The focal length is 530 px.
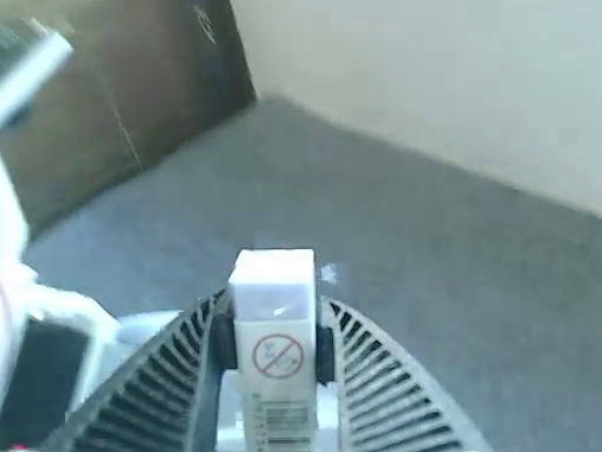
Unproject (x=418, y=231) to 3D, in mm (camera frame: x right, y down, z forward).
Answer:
(113, 6, 513)

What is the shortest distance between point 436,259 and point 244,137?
0.344 metres

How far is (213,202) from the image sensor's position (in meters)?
0.618

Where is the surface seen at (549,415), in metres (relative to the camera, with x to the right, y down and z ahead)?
(0.164, 0.125, 0.357)

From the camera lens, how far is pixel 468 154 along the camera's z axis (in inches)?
21.39

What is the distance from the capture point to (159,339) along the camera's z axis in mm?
111

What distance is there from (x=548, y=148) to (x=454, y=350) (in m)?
0.203

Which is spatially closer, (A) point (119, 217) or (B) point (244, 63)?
(A) point (119, 217)

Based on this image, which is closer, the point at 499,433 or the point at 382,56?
the point at 499,433

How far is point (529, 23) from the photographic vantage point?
0.411m

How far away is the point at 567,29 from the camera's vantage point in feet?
1.288

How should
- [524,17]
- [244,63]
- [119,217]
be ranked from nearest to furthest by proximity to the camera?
[524,17] → [119,217] → [244,63]

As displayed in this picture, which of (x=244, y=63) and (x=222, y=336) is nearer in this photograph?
(x=222, y=336)

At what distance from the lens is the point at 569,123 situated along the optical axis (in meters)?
0.441

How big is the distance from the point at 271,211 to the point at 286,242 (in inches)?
2.23

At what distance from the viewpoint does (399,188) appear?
568 mm

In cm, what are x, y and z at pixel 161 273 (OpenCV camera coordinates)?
(-14.0, 4.7, 54.1)

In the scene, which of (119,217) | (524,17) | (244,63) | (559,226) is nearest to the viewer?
(524,17)

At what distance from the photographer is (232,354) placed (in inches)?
4.79

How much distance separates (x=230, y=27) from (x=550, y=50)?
0.440 metres

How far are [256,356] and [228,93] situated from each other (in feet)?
2.237

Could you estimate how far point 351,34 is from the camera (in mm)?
559

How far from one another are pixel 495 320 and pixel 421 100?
240mm
